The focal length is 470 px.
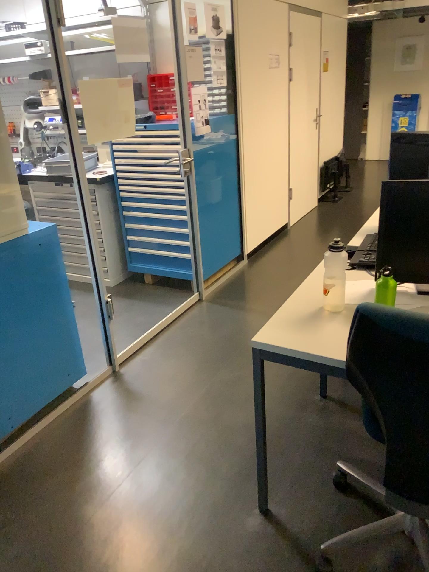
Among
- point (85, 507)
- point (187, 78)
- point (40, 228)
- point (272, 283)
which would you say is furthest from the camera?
point (272, 283)

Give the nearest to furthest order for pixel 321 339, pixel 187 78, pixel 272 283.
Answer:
pixel 321 339
pixel 187 78
pixel 272 283

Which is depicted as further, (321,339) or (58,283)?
(58,283)

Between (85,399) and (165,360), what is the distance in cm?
53

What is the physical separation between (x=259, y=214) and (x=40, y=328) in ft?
8.34

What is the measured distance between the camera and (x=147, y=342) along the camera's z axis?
9.88 ft

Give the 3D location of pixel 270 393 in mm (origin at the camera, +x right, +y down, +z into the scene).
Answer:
(286, 570, 2381)

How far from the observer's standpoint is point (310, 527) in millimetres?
1684

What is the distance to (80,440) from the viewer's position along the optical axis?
2.19 meters

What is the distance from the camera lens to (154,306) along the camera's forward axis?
11.5 feet

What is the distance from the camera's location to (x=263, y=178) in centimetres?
431

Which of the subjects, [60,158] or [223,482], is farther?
[60,158]

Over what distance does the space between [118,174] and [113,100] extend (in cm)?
122

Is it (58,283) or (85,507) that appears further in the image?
(58,283)

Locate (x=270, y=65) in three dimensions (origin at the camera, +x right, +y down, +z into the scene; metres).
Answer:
(0.50, -1.88, 4.15)

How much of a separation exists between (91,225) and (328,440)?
2.49 meters

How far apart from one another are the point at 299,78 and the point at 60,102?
3.44 m

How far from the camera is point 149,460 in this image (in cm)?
205

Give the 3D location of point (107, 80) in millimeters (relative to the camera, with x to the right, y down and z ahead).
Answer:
(-542, -1017, 2418)

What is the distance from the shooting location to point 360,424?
2.13 meters

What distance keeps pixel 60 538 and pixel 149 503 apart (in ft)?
1.11

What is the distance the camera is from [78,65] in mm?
3746

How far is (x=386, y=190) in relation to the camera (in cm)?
171
